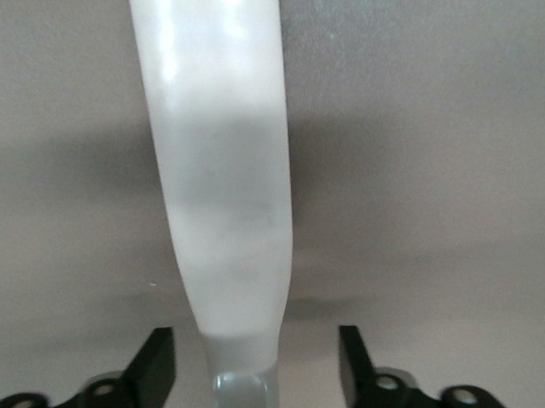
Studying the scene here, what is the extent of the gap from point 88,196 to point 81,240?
2.1 centimetres

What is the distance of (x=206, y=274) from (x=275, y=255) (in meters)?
0.024

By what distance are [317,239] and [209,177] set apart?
6.5 centimetres

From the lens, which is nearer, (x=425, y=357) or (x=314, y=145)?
(x=314, y=145)

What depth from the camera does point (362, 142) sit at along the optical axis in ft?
0.510

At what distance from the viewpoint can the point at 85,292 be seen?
18.4 cm

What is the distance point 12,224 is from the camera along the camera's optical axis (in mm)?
175

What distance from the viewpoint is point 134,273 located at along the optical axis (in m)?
0.180

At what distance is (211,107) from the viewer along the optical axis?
11.6 centimetres

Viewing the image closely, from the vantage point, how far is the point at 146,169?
0.163 meters

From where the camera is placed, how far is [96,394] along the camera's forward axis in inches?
4.37

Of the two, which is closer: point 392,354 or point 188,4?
point 188,4

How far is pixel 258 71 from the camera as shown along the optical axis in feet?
0.380

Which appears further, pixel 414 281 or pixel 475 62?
pixel 414 281

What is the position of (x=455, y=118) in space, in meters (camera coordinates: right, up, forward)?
(0.070, 0.033, 0.151)

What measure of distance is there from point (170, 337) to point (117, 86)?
3.81 inches

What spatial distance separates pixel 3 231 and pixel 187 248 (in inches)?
3.89

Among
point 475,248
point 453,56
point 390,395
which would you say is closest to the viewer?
point 390,395

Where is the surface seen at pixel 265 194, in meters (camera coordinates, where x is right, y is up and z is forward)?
(-0.002, 0.003, 0.127)

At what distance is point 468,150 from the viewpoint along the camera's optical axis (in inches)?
6.08

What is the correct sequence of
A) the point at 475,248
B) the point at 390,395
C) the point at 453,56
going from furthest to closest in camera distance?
the point at 475,248 > the point at 453,56 > the point at 390,395

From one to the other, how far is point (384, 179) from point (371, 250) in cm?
3.1

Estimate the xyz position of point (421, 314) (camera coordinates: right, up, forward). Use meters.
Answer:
(0.067, -0.050, 0.180)
